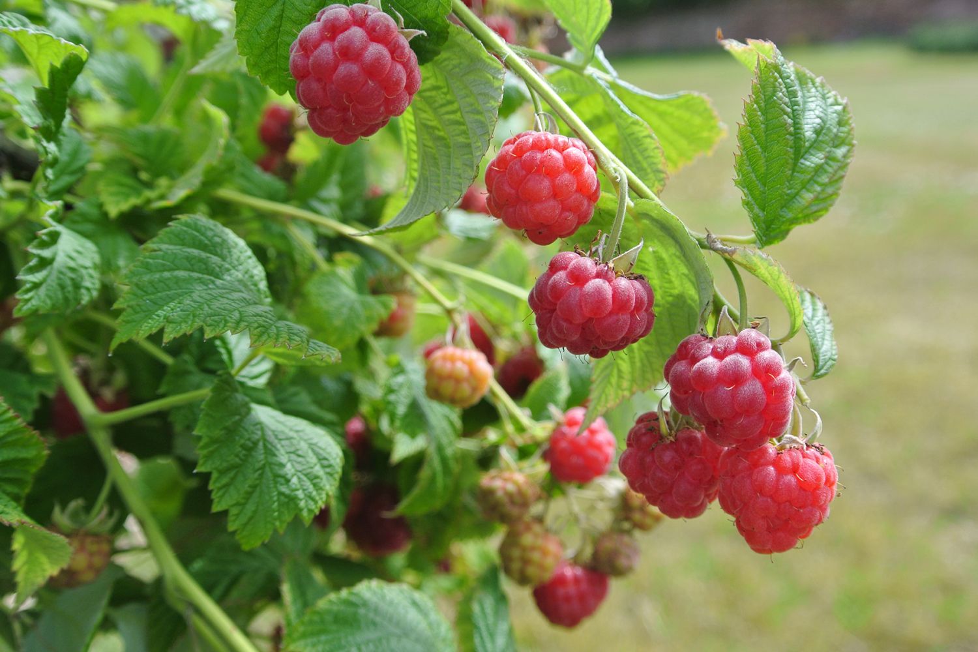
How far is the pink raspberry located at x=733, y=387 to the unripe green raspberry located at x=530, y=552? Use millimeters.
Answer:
123 mm
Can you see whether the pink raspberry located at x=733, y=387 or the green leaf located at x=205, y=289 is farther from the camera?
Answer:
the green leaf
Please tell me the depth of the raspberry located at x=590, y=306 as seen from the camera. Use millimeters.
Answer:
198 mm
